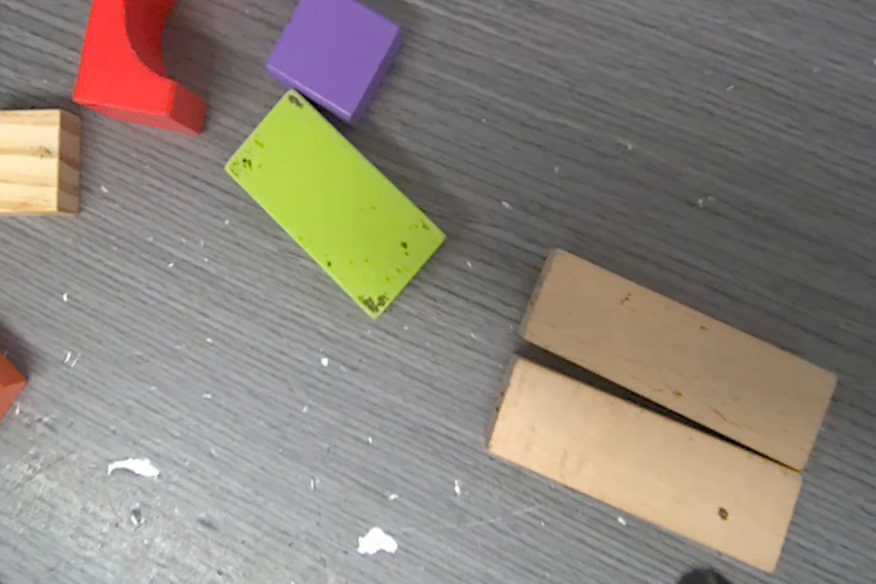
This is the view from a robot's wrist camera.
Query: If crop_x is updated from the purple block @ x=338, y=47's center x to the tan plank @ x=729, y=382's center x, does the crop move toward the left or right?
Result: right
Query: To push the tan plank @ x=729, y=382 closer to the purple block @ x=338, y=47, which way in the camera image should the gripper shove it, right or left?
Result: left
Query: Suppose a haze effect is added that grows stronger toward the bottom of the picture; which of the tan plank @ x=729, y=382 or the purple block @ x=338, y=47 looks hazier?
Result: the tan plank
